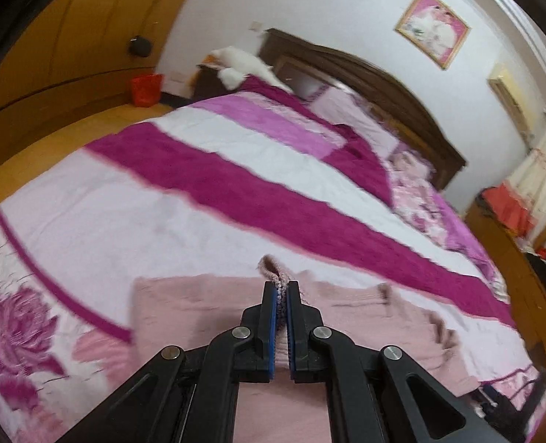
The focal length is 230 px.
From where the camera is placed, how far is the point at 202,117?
0.603 meters

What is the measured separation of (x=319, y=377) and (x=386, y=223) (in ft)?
1.922

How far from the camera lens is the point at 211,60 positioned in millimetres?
1349

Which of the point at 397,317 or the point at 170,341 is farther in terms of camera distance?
the point at 397,317

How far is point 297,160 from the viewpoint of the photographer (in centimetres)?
62.7

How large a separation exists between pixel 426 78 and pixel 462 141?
69.6cm

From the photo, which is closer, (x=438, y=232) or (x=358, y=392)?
(x=358, y=392)

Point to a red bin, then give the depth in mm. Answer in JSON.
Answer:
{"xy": [146, 90], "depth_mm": 1508}

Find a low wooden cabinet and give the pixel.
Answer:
(521, 277)

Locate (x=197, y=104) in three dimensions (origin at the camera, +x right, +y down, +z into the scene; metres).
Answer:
(-0.265, -0.407, 0.685)

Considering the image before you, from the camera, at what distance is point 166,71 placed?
1.614m

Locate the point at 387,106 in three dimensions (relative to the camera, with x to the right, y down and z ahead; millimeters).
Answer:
(903, -936, 1483)

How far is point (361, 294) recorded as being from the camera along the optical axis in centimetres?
31.1

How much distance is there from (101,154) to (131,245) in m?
0.223

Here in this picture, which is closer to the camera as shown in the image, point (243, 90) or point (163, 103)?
point (243, 90)

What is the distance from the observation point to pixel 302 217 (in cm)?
41.2

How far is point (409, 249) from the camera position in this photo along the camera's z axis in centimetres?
52.1

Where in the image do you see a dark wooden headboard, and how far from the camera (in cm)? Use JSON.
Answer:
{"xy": [374, 82], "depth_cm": 139.9}

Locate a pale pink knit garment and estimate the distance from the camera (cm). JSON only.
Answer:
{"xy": [193, 314], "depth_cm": 18.1}

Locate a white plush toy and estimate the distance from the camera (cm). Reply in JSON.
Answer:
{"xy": [241, 62], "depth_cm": 130.5}

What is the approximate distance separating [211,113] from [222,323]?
2.204 feet

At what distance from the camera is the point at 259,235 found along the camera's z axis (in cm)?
31.9
